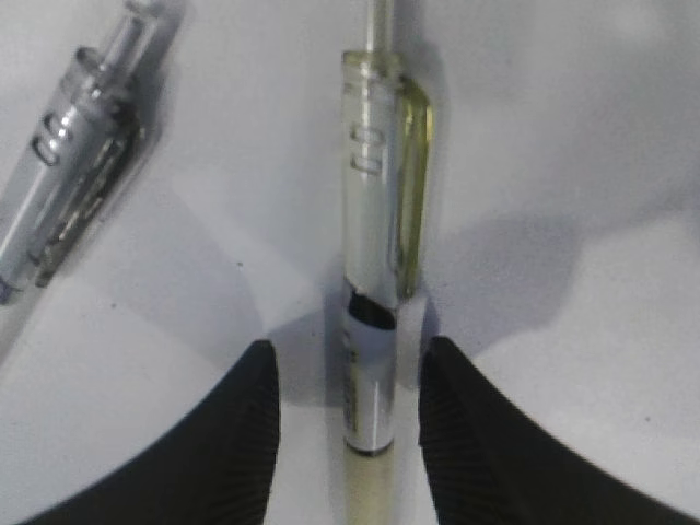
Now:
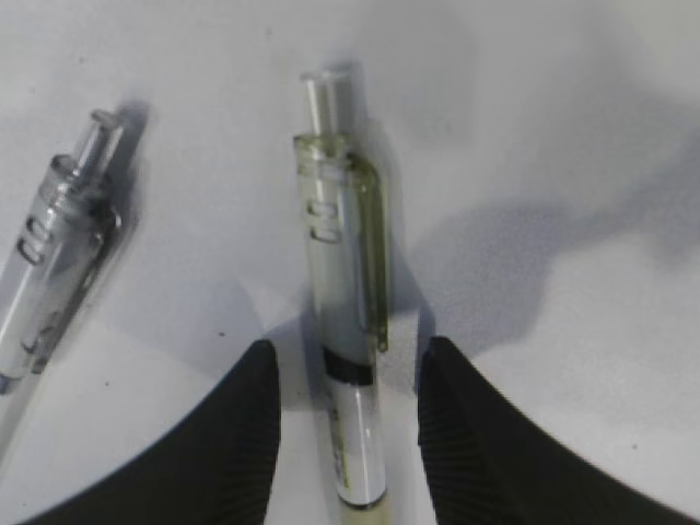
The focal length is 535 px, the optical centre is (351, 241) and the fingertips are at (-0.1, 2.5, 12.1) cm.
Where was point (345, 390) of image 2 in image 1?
[364, 334]
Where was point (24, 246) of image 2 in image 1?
[39, 145]
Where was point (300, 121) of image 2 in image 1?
[351, 35]
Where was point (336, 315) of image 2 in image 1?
[367, 254]
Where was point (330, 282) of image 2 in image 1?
[365, 217]
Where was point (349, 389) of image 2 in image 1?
[369, 333]
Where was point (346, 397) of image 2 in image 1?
[364, 342]
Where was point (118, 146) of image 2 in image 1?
[150, 43]
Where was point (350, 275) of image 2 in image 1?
[386, 212]
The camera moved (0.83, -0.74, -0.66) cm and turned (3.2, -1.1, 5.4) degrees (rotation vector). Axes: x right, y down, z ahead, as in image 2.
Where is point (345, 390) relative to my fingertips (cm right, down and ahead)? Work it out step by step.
Match in image 1: (364, 334)
Lens distortion: small
With the camera's turn undone = (364, 334) rotated by (-3.2, 1.1, -5.4) degrees = (385, 363)
Disparity in x = 385 − 345 = 40 px
Pixels from centre = 385 − 351 = 34 px
Depth = (focal length × move right − pixels from centre × move ahead) ÷ disparity = (535 × 0.83 − 34 × (-0.66)) ÷ 40 = (444.05 − (-22.44)) ÷ 40 = 466.49 ÷ 40 = 11.7 cm
Right of the camera = (x − centre x) × depth ÷ focal length = (345 − 351) × 11.7 ÷ 535 = -0.1 cm
Down from the camera = (y − centre y) × depth ÷ focal length = (390 − 241) × 11.7 ÷ 535 = 3.3 cm
From the fingertips = (right, down, depth) − fingertips = (-0.1, 3.3, 11.7) − (-0.1, 2.5, 12.1) = (0.0, 0.8, -0.4) cm
Would the fingertips close on that exact spot? yes
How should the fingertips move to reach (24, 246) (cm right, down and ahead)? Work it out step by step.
Match in image 1: (39, 145)
Lens distortion: small
With the camera's turn undone = (39, 145) rotated by (-3.2, 1.1, -5.4) degrees = (49, 205)
Disparity in y = 205 − 246 = -41 px
Pixels from centre = 205 − 241 = -36 px
Depth = (focal length × move down − pixels from centre × move ahead) ÷ disparity = (535 × (-0.74) − (-36) × (-0.66)) ÷ (-41) = (-395.9 − 23.76) ÷ (-41) = -419.66 ÷ (-41) = 10.2 cm
Right of the camera = (x − centre x) × depth ÷ focal length = (24 − 351) × 10.2 ÷ 535 = -6.2 cm
Down from the camera = (y − centre y) × depth ÷ focal length = (246 − 241) × 10.2 ÷ 535 = 0.1 cm
From the fingertips = (right, down, depth) − fingertips = (-6.2, 0.1, 10.2) − (-0.1, 2.5, 12.1) = (-6.1, -2.4, -1.9) cm
Would the fingertips close on that exact spot? no
